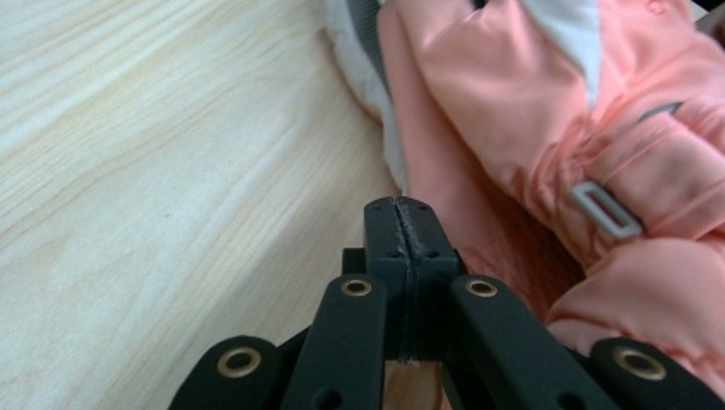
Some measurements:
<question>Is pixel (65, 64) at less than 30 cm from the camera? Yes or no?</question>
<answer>Yes</answer>
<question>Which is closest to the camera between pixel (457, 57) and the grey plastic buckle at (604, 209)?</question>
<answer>The grey plastic buckle at (604, 209)</answer>
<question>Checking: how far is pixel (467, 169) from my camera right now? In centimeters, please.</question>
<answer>About 14.7 cm</answer>
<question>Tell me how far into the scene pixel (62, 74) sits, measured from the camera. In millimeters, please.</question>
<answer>About 132 mm</answer>
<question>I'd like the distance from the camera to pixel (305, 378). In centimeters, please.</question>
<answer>About 5.1 cm</answer>
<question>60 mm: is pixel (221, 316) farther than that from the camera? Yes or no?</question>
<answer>Yes</answer>
